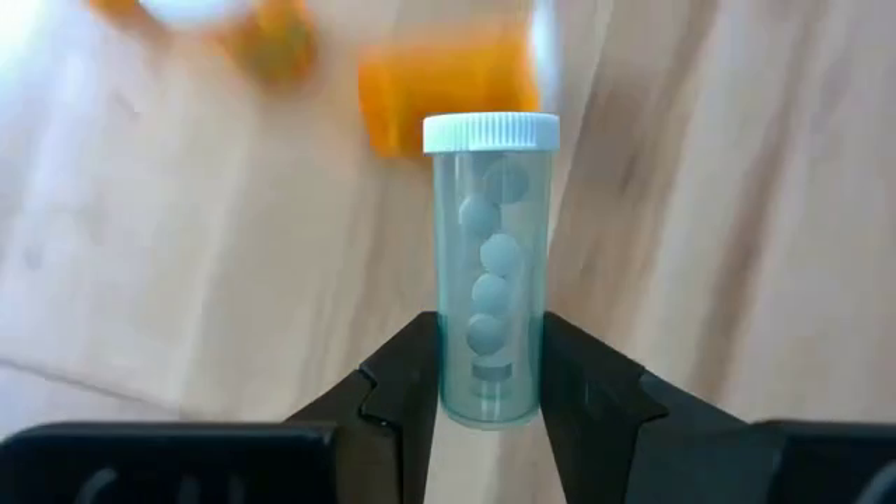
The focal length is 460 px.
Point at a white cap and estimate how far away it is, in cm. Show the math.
Pixel: (483, 130)
Edges: (424, 133), (557, 130)
Size in pixels = √((557 - 424)² + (133 - 130)²) = 133 px
Real size ≈ 2.6 cm
Distance from the camera = focal length · real size / size in pixels = 460 · 2.6 / 133 = 9.0 cm
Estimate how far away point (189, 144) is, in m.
0.186
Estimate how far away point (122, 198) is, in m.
0.185
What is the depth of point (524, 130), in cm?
8.3
